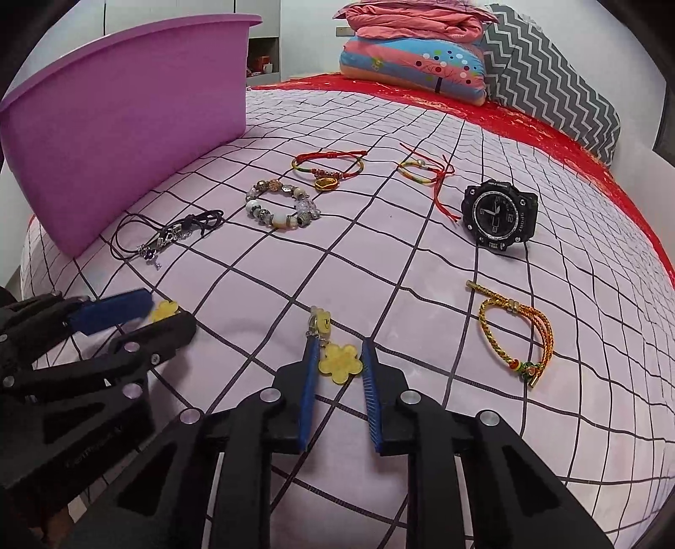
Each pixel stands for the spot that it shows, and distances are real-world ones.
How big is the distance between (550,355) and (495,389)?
4.9cm

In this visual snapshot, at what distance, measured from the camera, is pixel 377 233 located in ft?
0.587

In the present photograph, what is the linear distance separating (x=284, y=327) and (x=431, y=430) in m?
0.087

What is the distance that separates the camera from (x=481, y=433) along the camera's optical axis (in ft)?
0.193

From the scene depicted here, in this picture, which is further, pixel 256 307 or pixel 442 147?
pixel 442 147

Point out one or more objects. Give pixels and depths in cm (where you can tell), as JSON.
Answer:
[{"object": "black wristwatch", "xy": [498, 216], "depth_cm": 17.0}, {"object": "beaded bracelet", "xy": [281, 207]}, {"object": "purple tub", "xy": [127, 127]}, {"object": "yellow braided bracelet", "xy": [517, 334]}]

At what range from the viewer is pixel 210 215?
18.4 centimetres

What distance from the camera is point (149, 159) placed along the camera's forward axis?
0.193m

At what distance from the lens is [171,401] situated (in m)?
0.098

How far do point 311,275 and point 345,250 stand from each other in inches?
1.22

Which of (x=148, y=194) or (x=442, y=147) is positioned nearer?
(x=148, y=194)

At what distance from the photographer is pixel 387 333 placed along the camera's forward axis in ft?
0.421

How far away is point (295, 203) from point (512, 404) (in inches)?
8.12

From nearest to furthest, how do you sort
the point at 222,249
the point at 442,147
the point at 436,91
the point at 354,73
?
the point at 222,249, the point at 442,147, the point at 436,91, the point at 354,73

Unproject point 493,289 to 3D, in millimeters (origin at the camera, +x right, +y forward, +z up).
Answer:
(103, 151, -1)

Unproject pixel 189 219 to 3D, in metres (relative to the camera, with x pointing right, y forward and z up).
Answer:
(-0.119, 0.177, 0.054)

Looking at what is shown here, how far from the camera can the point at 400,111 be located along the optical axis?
1.491 ft

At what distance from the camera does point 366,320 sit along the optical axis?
13.3 cm
